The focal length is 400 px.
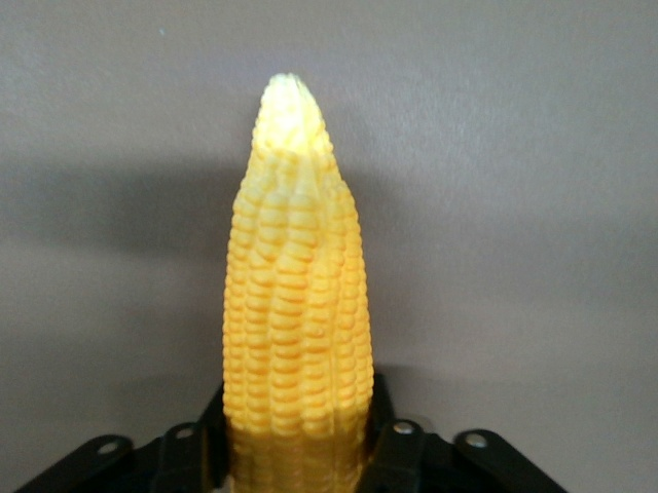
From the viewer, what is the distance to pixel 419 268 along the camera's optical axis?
141 millimetres

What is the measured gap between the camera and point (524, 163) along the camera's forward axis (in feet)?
0.44

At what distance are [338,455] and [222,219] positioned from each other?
0.278 ft

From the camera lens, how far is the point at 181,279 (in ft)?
0.46

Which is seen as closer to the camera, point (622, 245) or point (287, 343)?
point (287, 343)

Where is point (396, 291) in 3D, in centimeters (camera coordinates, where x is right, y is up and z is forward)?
(2.3, -1.5, 14.3)

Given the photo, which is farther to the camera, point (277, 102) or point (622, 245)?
point (622, 245)

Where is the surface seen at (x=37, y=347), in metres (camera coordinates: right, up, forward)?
(-0.109, -0.037, 0.145)

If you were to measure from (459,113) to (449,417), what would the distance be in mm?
112

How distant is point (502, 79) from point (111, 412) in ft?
0.60

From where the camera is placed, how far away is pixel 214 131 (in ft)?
0.43

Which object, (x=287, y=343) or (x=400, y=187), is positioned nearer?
(x=287, y=343)

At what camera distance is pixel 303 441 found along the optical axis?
116 millimetres

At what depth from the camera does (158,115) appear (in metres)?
0.13

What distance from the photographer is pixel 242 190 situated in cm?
11.6

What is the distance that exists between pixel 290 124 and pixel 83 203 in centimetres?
7.9

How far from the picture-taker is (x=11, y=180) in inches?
5.25

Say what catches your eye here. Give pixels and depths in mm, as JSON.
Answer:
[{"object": "corn", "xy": [293, 288], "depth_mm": 111}]
